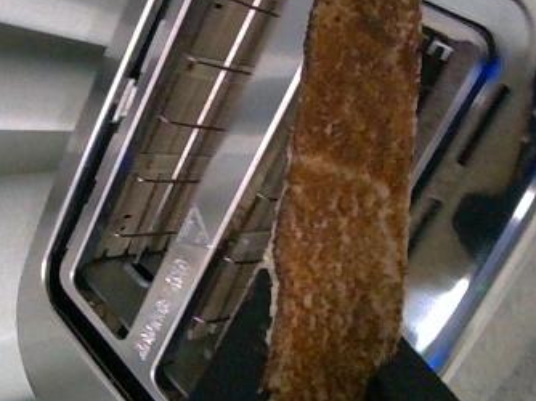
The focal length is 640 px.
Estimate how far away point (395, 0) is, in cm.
8.6
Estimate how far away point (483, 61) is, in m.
0.147
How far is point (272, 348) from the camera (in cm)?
7.6
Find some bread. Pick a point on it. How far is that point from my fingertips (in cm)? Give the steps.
Where the fingertips would meet: pixel (280, 286), depth: about 10.0 cm
Bread: pixel (337, 254), depth: about 7.7 cm
Forward = object depth - fingertip depth = 7.7 - 10.0 = -2.3 cm
Right of the fingertips: about 0.5 cm
Down from the fingertips: about -0.9 cm
Straight-line distance = sqrt(forward^2 + right^2 + down^2) = sqrt((-2.3)^2 + 0.5^2 + (-0.9)^2) = 2.5 cm
